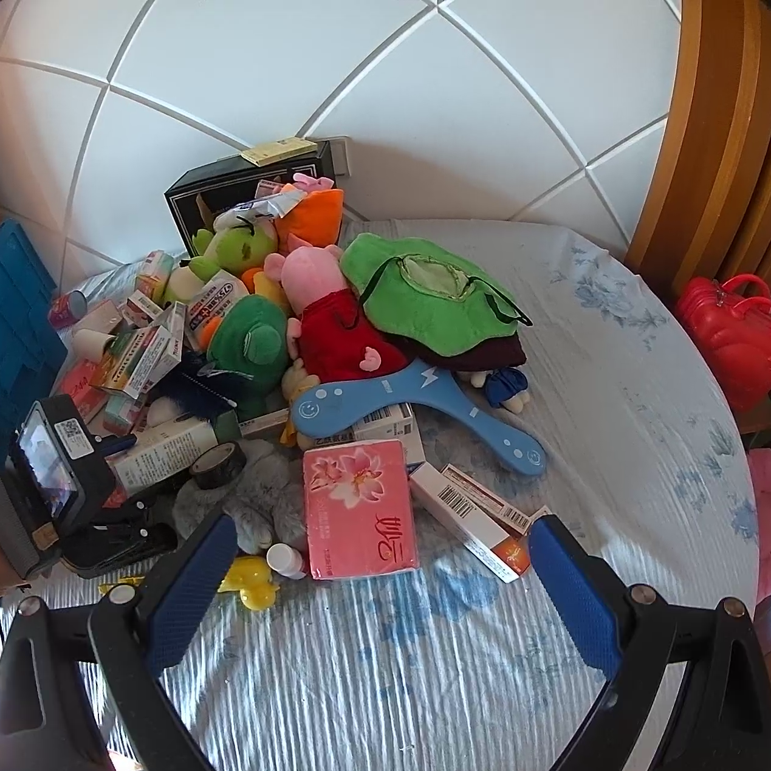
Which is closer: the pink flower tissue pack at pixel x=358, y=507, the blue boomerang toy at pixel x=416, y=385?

the pink flower tissue pack

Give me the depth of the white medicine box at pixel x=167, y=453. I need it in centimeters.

31.7 centimeters

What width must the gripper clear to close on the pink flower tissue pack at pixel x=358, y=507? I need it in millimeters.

90 millimeters

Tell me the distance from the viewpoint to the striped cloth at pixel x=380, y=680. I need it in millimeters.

271 millimeters

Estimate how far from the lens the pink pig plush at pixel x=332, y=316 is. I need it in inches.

15.0 inches

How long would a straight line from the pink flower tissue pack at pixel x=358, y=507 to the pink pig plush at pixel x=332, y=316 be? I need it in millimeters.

196 millimeters

